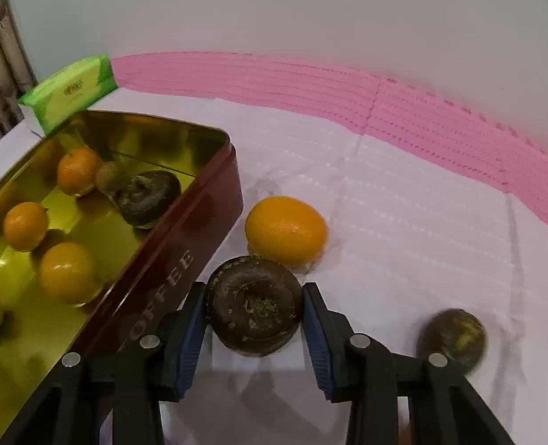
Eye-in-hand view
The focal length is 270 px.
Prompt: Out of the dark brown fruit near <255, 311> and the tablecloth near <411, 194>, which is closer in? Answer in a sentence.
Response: The nearer to the camera, of the dark brown fruit near <255, 311> and the tablecloth near <411, 194>, is the dark brown fruit.

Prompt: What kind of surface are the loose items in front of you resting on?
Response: They are on a white cloth with a pink band along its far edge.

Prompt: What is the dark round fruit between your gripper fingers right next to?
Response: An orange fruit

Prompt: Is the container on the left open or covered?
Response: It is open at the top, with its contents showing.

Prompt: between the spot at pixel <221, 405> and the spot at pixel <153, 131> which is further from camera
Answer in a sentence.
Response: Depth comparison of the spot at pixel <221, 405> and the spot at pixel <153, 131>: the farther is the spot at pixel <153, 131>.

